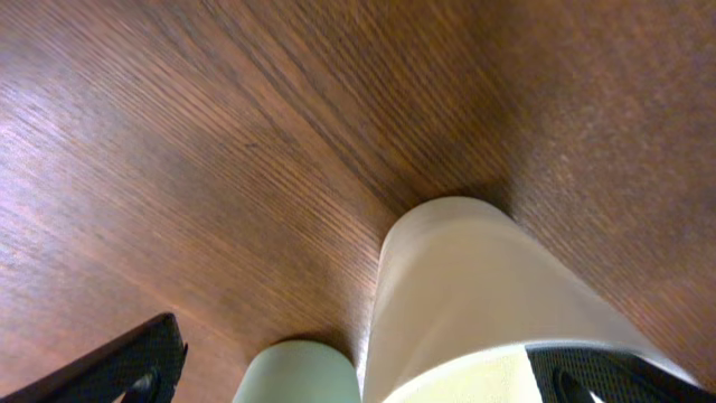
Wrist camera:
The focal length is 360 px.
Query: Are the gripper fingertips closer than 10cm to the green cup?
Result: Yes.
